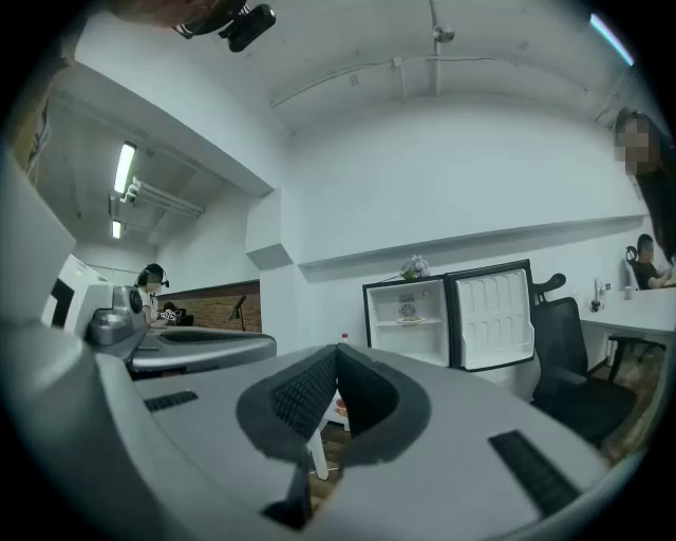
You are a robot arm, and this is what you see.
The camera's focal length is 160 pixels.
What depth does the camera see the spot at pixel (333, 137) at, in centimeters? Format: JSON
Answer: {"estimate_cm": 129.5}
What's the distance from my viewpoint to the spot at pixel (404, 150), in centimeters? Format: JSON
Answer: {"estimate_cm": 104.9}
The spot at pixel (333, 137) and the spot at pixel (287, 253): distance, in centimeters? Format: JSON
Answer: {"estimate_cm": 120.9}
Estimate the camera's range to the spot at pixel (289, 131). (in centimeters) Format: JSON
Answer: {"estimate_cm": 150.2}
